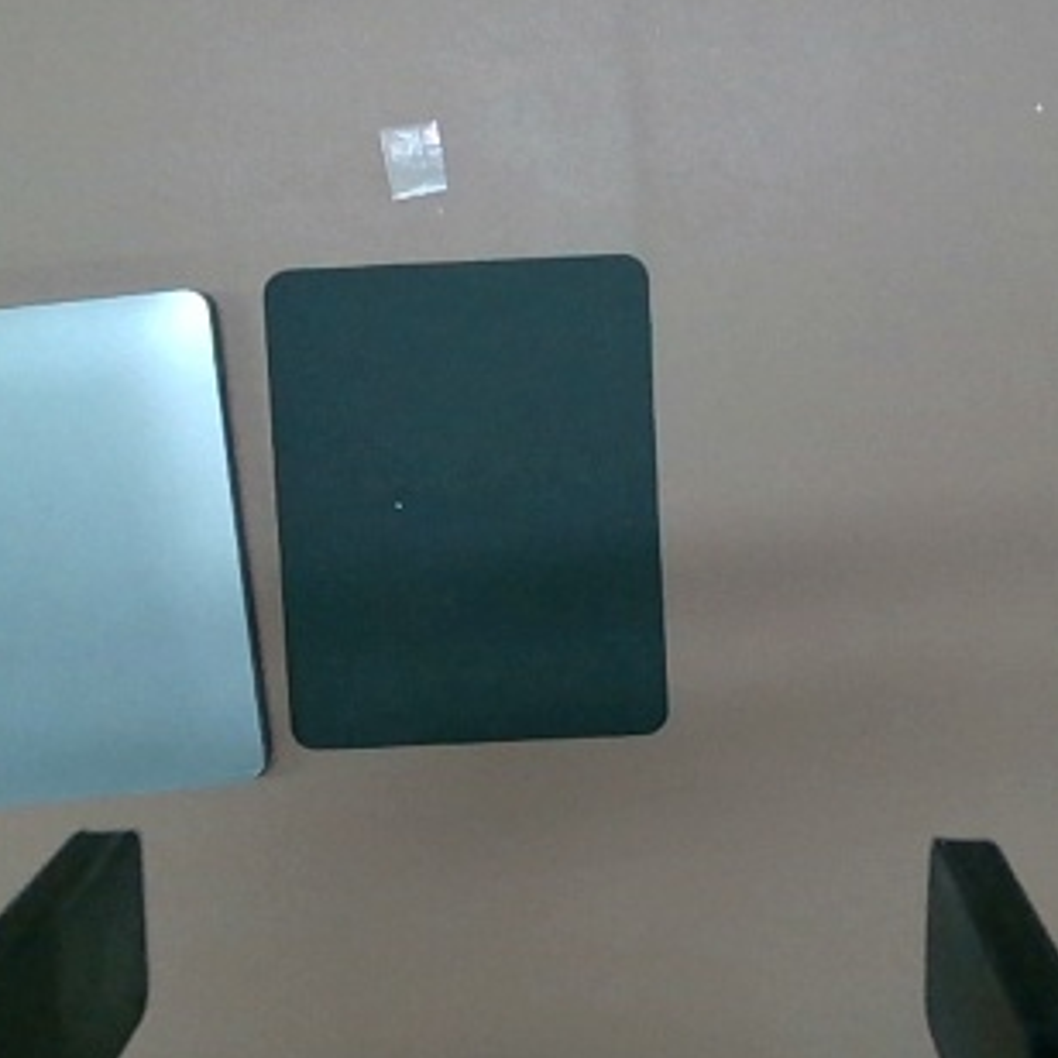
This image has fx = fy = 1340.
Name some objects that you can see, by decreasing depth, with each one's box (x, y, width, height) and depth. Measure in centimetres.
- black mouse pad: [264, 258, 402, 491]; 56.8 cm
- clear tape piece: [381, 120, 66, 79]; 56.0 cm

